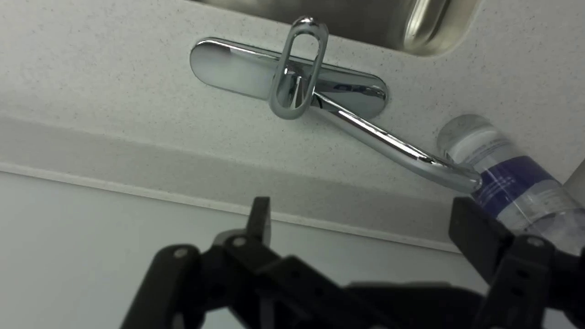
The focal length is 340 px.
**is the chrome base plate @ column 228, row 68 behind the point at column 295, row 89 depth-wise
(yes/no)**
yes

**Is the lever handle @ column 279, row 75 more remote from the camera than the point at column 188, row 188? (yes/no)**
no

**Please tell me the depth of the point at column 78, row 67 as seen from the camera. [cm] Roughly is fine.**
The point at column 78, row 67 sits about 42 cm away.

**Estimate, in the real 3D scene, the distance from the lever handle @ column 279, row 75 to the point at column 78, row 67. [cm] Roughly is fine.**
My estimate is 28 cm.

